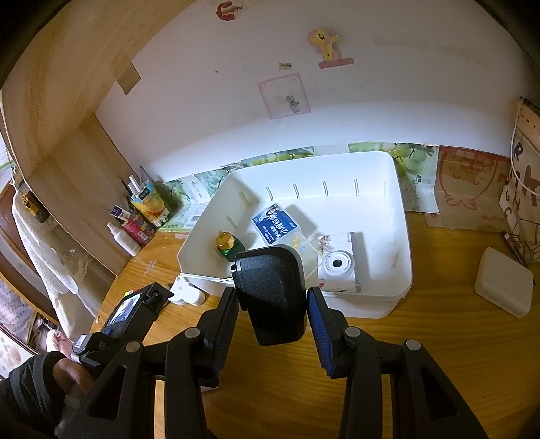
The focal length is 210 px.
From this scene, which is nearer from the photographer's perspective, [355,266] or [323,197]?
[355,266]

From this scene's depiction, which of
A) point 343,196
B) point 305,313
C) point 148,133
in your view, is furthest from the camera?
point 148,133

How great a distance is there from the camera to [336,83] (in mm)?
225

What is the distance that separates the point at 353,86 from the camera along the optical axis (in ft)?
0.717

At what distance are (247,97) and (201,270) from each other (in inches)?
11.91

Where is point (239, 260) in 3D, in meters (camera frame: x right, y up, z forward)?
(-0.018, -0.012, 0.111)

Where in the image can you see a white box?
[503, 282]

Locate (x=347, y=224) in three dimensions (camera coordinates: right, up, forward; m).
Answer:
(0.121, 0.023, 0.327)

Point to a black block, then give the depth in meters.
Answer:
(270, 297), 0.111 meters

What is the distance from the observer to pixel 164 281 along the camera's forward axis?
412mm

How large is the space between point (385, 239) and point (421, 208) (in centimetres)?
9.7

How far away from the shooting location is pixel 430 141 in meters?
0.229

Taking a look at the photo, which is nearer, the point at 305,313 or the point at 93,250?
the point at 305,313

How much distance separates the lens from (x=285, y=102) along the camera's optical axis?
27.7cm

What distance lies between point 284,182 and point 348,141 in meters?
0.148

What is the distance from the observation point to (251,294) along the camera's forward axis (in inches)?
4.41

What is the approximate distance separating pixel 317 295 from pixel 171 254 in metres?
0.452

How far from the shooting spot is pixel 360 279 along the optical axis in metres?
0.255

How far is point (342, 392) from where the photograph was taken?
179 mm
